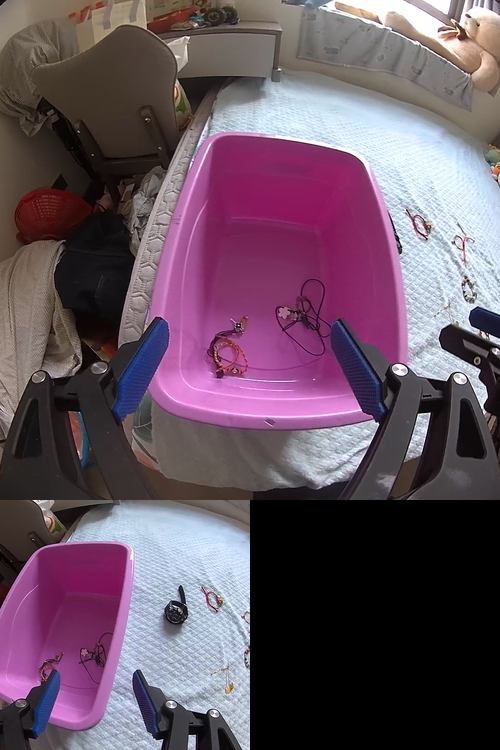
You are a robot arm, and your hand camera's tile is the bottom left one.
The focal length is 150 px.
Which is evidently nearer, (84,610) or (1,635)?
(1,635)

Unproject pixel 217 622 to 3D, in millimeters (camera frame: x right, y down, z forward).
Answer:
(295, -15, 427)

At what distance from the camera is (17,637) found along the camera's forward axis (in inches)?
11.47

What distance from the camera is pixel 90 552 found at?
328mm

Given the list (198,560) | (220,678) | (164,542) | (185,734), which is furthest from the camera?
(164,542)

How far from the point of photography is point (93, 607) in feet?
1.469

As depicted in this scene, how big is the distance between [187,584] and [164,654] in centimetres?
25.9

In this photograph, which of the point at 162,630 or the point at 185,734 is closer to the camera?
the point at 185,734

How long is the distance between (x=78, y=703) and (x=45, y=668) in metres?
0.135

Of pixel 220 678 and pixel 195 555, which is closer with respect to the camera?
pixel 220 678

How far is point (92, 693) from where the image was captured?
348 millimetres

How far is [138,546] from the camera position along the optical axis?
0.567 meters

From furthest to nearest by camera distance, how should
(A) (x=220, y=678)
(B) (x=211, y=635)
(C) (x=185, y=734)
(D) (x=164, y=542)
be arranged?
(D) (x=164, y=542) → (B) (x=211, y=635) → (A) (x=220, y=678) → (C) (x=185, y=734)

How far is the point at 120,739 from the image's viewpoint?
29.7 cm

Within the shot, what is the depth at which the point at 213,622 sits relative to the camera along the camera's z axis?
1.396ft

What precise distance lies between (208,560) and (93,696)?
0.654 metres

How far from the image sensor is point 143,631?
16.47 inches

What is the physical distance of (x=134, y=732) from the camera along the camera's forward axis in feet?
0.999

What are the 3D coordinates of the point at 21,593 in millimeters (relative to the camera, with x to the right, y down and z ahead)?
(-232, -79, 292)

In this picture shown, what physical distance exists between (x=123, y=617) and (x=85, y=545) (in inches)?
8.23

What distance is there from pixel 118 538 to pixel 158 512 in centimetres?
39.8

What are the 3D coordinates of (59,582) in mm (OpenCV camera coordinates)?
(-191, -131, 420)

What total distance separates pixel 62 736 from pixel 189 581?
1.985 ft
